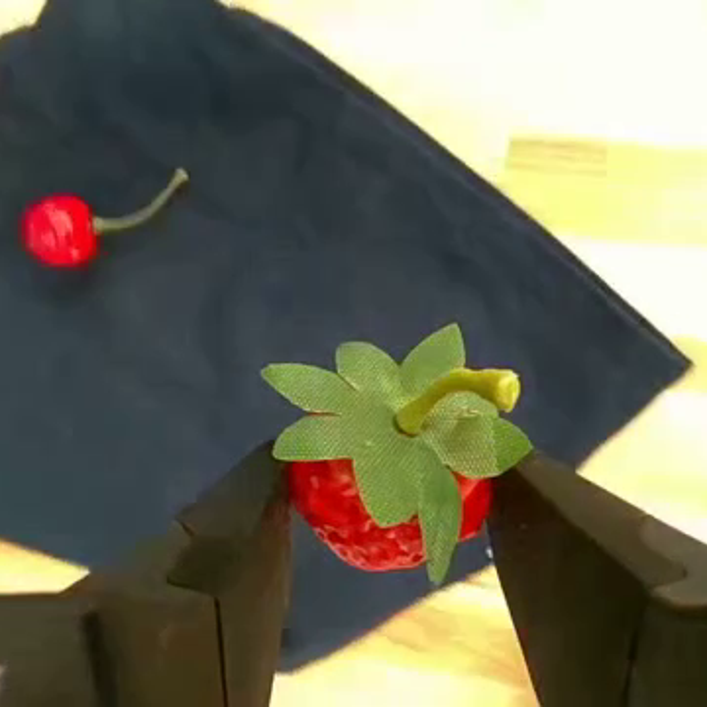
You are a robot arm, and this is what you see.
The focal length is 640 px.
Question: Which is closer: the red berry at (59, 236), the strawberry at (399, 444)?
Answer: strawberry

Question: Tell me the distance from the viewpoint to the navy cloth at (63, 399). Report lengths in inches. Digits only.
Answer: 8.5

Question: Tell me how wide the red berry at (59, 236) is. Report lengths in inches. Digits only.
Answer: 0.8

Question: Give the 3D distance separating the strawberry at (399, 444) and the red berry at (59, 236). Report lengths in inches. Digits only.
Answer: 5.8

